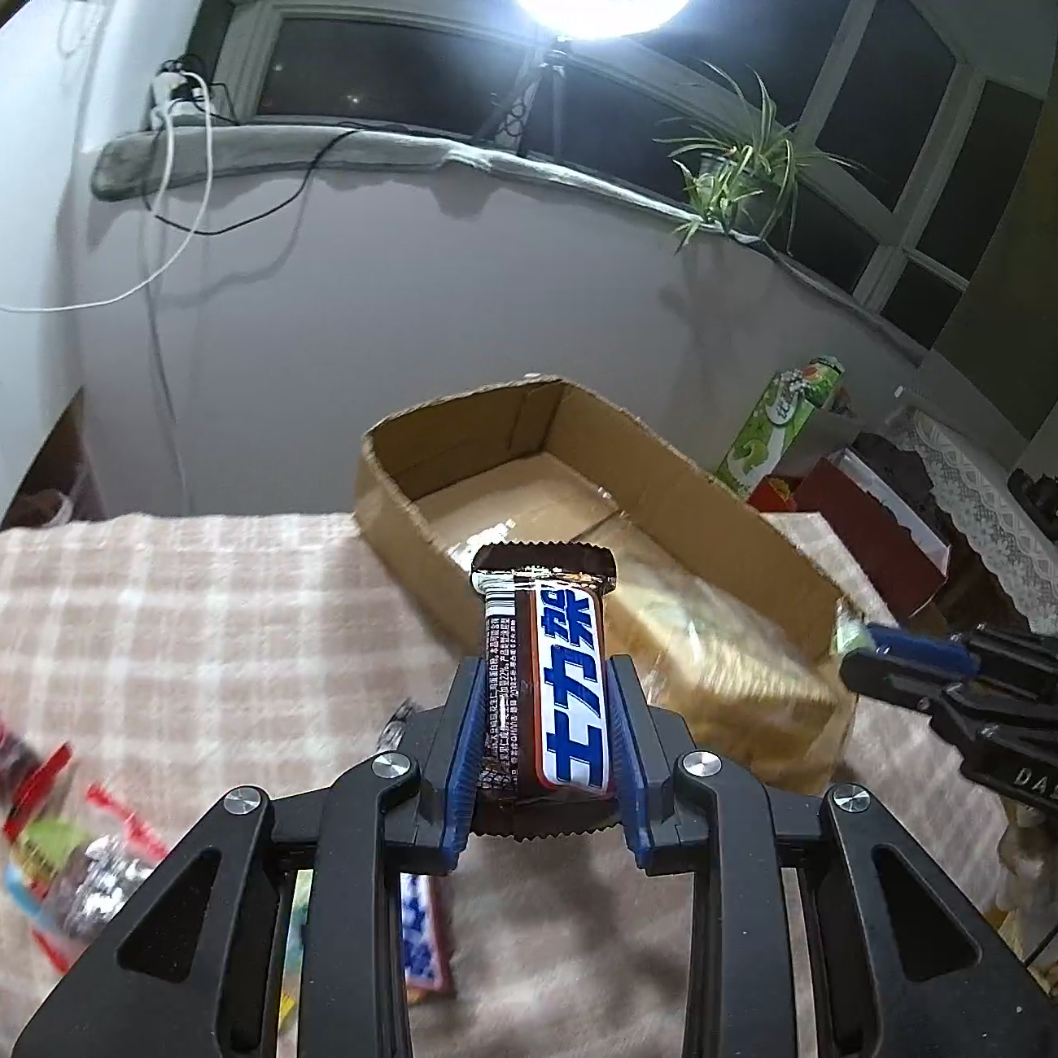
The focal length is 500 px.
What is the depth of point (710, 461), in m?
0.933
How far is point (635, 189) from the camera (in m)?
0.538
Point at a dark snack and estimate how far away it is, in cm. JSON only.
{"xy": [544, 780], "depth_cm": 8.8}
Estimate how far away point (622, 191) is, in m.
0.507
